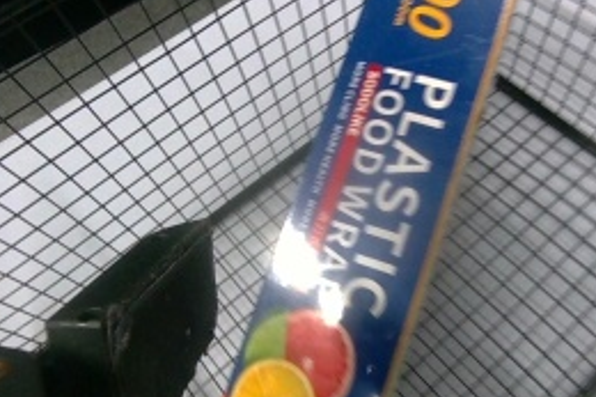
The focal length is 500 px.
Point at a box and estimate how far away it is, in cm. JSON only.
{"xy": [390, 182], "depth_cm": 16.6}
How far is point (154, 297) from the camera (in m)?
0.070
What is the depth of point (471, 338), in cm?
25.3
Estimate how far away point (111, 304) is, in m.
0.063
